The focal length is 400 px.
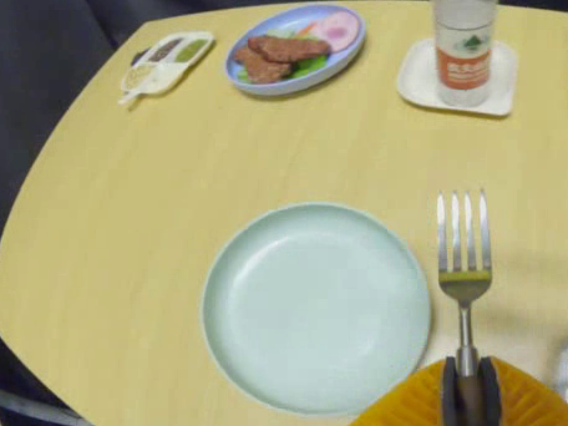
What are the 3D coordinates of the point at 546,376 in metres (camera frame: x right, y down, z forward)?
(0.187, 0.157, 0.242)

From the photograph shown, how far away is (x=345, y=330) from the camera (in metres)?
0.327

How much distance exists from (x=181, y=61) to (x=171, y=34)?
7.83 inches

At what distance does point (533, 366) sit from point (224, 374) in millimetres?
253

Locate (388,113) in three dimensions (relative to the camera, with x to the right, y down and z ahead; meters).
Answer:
(0.114, -0.129, 0.433)

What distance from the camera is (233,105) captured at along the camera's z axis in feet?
1.772

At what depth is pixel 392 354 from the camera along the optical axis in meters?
0.296

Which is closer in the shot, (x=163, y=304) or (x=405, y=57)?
(x=163, y=304)

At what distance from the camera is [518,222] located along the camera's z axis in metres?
0.313

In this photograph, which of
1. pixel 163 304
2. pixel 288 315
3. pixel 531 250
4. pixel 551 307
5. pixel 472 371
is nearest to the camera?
pixel 472 371

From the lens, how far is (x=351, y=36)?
0.511 m

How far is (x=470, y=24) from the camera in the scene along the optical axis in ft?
0.959

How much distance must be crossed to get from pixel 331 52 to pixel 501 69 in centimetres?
23.4

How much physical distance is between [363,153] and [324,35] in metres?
0.257

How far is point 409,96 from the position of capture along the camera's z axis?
0.425 m

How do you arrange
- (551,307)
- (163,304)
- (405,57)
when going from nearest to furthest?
(551,307) → (163,304) → (405,57)

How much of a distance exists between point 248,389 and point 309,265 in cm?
14.2

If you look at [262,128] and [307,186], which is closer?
[307,186]

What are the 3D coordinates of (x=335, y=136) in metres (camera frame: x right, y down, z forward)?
(0.056, -0.097, 0.443)

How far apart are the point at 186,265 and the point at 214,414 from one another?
0.176 metres

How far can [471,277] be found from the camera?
0.142m

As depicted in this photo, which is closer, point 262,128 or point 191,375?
point 191,375

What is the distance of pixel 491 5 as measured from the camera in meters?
0.275
